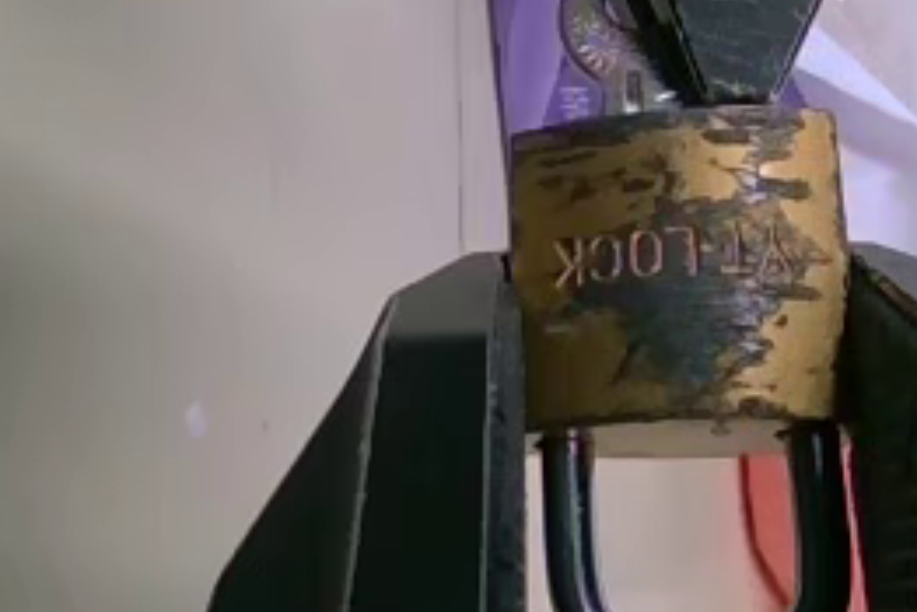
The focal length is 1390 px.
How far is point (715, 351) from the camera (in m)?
0.090
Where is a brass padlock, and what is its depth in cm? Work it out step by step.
Location: (680, 232)
Edge pixels: (516, 279), (845, 279)
Size in the image = 845 - 516 = 329 px
Real size ≈ 2.2 cm
Depth = focal length * real size / size in the image = 1390 * 2.2 / 329 = 9.3 cm
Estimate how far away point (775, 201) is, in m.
0.093
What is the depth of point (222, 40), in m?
0.263
